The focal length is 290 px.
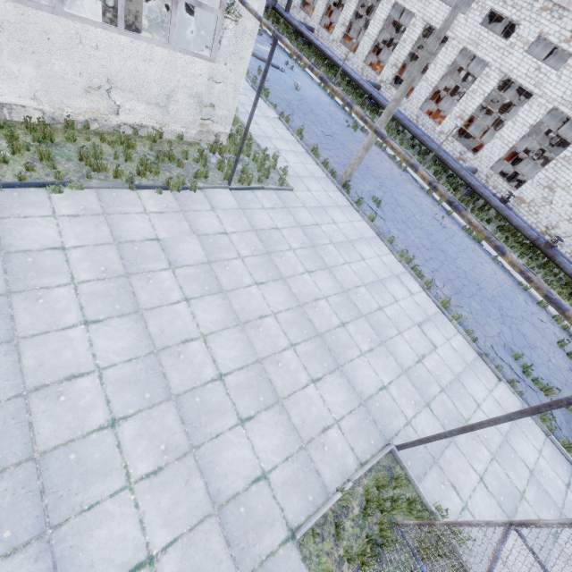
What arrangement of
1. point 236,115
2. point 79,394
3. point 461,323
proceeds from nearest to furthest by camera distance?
point 79,394 → point 461,323 → point 236,115

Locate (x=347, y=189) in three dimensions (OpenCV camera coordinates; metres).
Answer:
(3.02, -4.74, 14.10)

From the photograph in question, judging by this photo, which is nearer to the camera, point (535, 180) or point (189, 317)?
point (189, 317)

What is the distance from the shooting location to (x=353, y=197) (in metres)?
13.9

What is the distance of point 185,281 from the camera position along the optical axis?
709 cm

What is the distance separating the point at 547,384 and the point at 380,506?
922 centimetres

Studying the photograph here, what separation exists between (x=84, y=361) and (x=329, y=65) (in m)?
33.3

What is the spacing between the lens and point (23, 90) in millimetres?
7508

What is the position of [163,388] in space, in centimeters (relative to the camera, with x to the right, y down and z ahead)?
(-235, 195, 546)

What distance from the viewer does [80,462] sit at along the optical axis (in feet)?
14.4

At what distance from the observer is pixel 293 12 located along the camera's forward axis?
3656cm

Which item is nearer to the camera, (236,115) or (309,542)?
(309,542)

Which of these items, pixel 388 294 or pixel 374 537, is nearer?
pixel 374 537

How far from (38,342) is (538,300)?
21273mm

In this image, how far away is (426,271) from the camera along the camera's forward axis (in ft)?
41.4

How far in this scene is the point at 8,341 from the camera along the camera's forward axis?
16.0 feet

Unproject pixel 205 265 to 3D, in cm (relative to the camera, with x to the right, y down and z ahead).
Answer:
(-216, -54, 764)

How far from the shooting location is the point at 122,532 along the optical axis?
162 inches

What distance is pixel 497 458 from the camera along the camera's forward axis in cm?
790

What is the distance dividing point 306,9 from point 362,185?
129 feet

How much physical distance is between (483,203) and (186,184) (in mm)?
24495

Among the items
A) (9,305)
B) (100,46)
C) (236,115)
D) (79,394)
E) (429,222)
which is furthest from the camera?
(429,222)

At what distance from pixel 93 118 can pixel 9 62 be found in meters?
2.01
